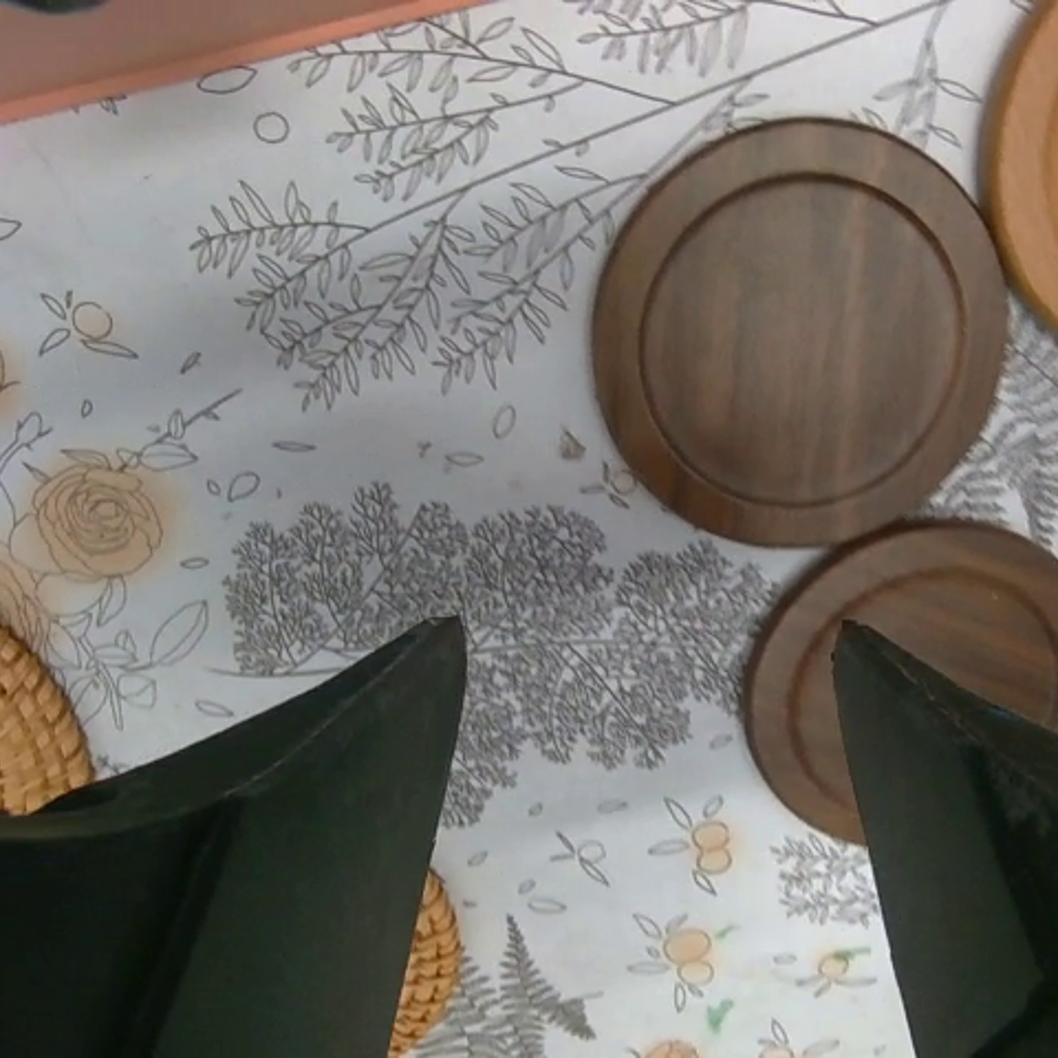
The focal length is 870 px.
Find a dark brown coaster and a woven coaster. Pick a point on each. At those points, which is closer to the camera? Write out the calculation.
Dark brown coaster: pixel (799, 329), depth ≈ 18.5 cm
Woven coaster: pixel (433, 970), depth ≈ 22.8 cm
Comparison: 18.5 < 22.8
Closer to the camera: dark brown coaster
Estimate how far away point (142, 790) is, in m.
0.075
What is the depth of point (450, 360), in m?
0.185
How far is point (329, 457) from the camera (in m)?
0.189
